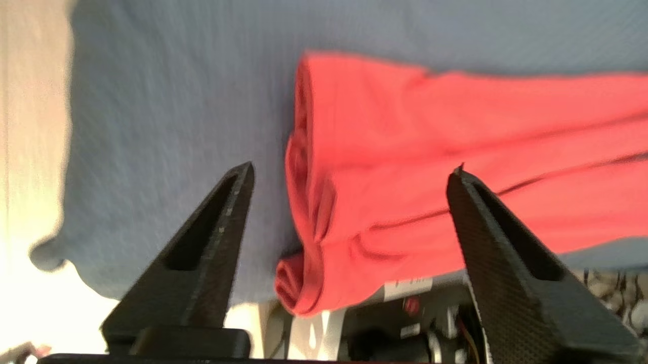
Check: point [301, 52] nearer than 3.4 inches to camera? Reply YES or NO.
NO
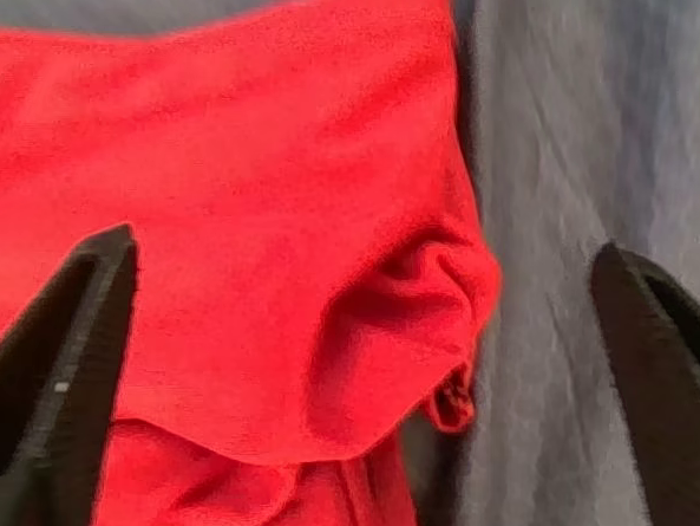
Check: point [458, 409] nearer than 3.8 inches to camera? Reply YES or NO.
NO
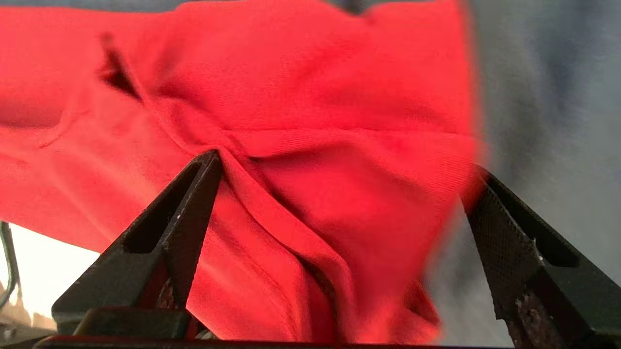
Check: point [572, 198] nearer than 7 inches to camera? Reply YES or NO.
YES
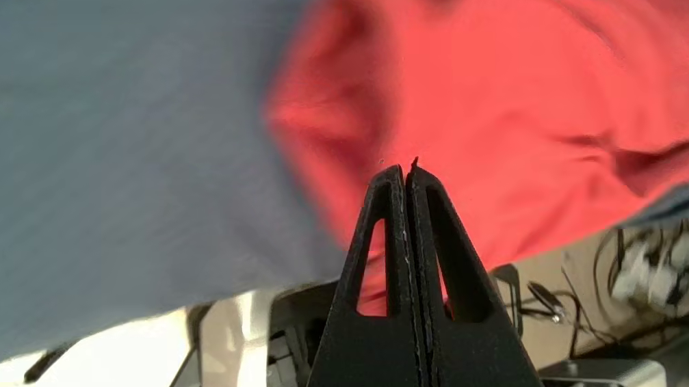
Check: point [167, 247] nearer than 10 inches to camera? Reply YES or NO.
YES
